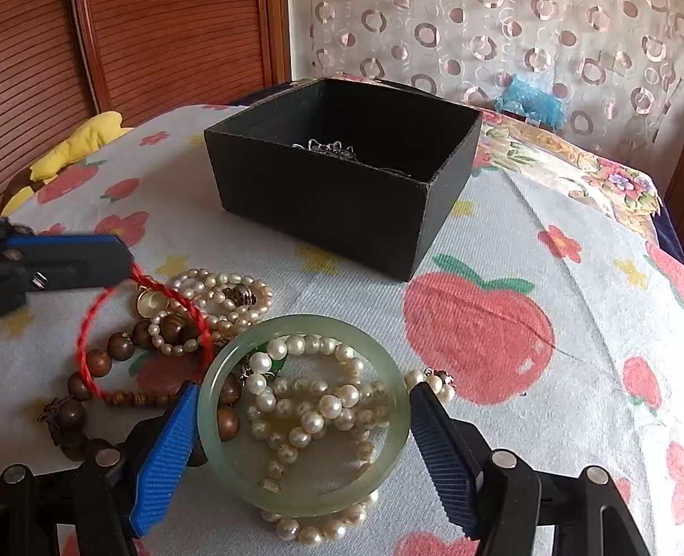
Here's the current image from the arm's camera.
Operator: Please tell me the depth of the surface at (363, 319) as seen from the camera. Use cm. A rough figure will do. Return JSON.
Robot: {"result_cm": 16}
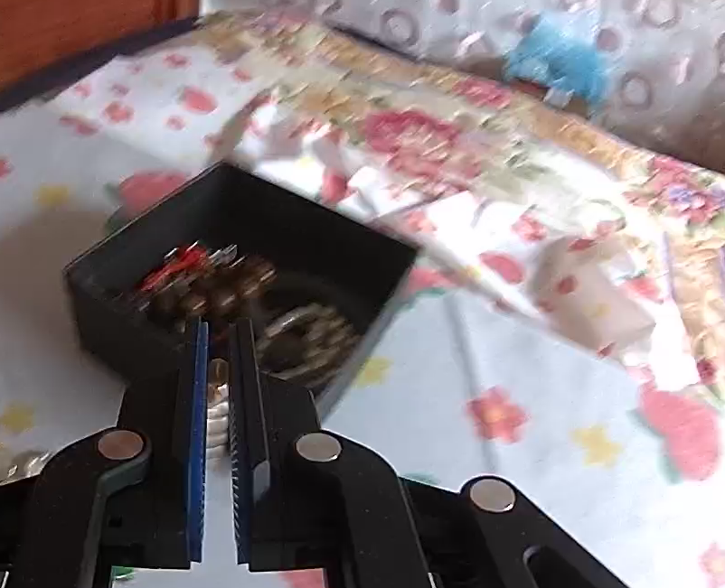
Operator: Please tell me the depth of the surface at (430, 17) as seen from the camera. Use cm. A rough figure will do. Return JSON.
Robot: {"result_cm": 190}
